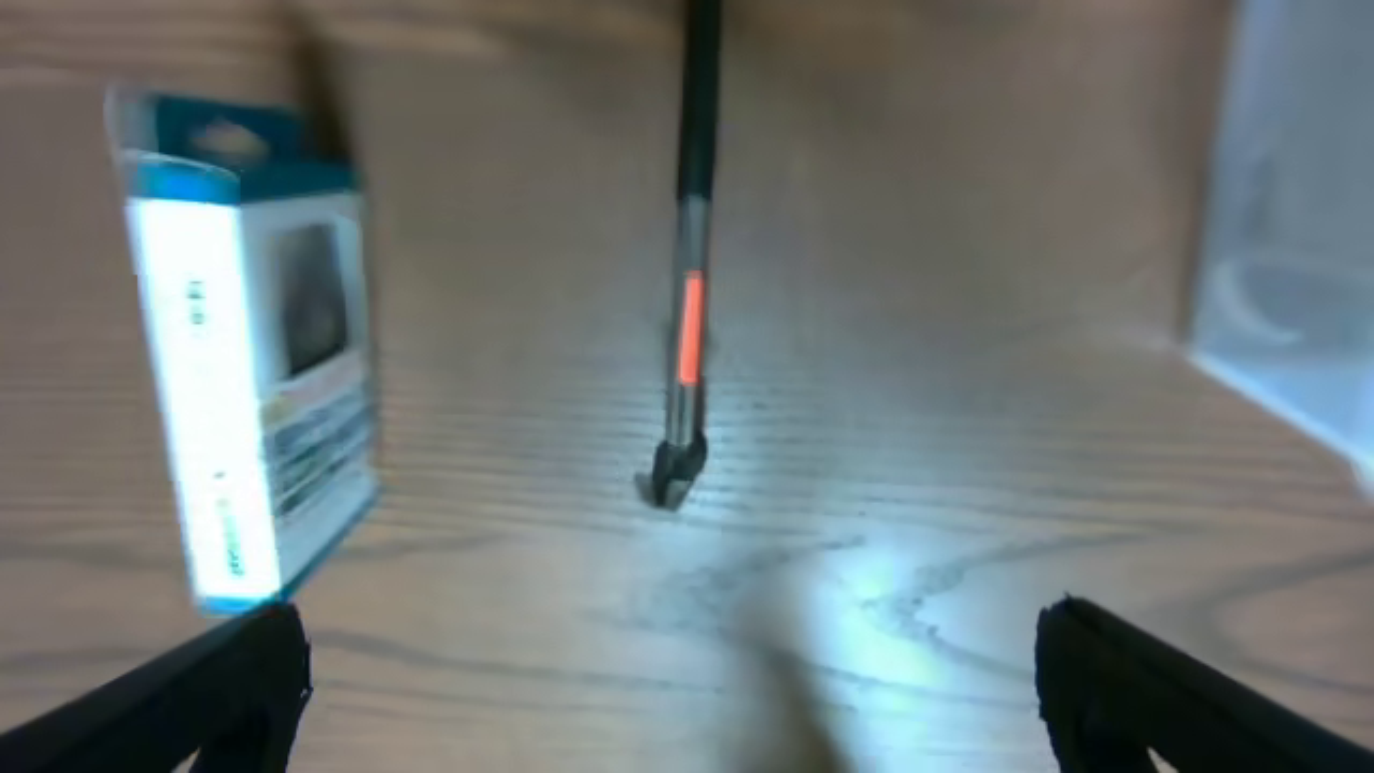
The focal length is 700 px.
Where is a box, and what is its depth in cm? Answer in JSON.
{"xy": [241, 207], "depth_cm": 18.1}
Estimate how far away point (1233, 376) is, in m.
0.217
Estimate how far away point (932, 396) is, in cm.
25.3
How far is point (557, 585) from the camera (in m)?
0.289
